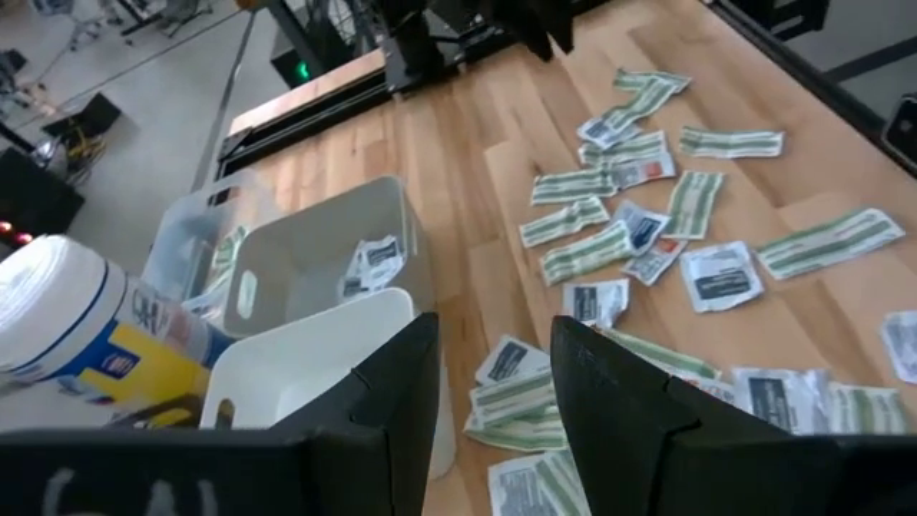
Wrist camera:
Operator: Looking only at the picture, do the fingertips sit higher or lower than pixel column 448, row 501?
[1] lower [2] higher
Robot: [2]
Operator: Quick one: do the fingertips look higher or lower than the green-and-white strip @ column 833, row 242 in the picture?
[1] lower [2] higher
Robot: [1]
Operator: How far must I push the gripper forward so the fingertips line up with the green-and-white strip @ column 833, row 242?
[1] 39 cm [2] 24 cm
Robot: [2]
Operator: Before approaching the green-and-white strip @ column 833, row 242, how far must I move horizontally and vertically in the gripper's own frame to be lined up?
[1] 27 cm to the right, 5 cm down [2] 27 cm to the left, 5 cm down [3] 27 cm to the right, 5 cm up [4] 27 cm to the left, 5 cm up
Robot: [1]
